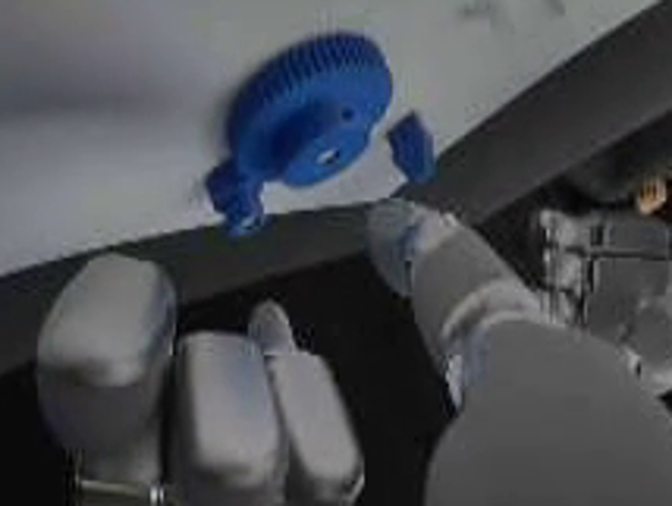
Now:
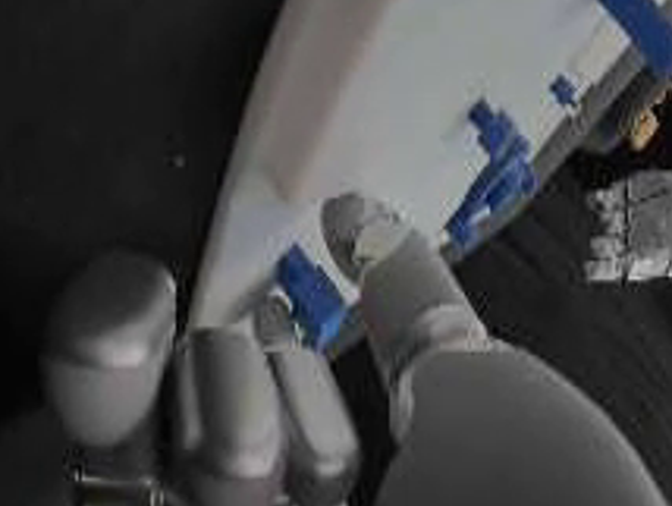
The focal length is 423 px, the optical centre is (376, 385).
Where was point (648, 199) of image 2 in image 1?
[631, 257]
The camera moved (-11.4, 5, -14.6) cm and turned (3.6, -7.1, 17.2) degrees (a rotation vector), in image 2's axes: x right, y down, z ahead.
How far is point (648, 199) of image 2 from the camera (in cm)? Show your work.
In image 1: (631, 257)
Lens distortion: too large to triangulate
Depth by eye ≈ 37.1 cm
